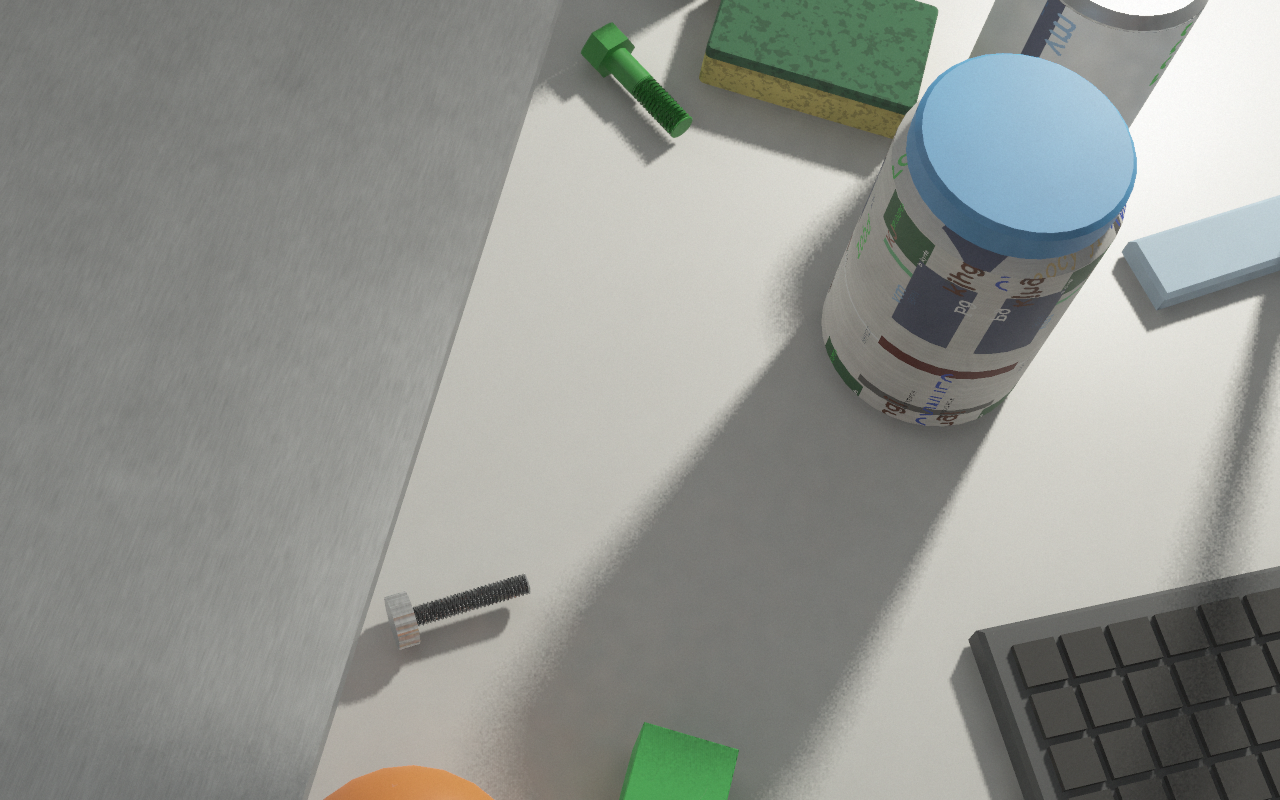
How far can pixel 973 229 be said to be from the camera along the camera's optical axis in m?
0.57

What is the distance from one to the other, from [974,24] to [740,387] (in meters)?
0.22

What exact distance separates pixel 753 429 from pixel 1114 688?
0.538 ft

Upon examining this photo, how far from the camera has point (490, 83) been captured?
4.948 feet

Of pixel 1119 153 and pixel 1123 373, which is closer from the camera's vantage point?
pixel 1119 153

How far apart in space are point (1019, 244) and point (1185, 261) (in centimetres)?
18.5

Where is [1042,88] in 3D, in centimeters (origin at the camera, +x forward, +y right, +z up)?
(59.0, 13.7, 10.6)

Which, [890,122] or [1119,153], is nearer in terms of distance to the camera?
[1119,153]

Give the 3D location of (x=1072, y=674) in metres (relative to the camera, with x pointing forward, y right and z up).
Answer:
(0.625, 0.156, -0.099)

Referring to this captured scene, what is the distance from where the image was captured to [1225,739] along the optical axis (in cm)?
61.8

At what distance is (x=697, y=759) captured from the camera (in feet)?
1.88

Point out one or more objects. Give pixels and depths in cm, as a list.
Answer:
- bolt [634, 77]: 72.4 cm

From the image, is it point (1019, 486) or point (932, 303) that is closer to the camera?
point (932, 303)

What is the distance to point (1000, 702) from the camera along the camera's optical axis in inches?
24.42

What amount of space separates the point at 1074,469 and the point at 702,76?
0.746 ft

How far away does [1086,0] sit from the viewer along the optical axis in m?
0.65

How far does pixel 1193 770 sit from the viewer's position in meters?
0.61

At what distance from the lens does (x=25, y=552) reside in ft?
4.14
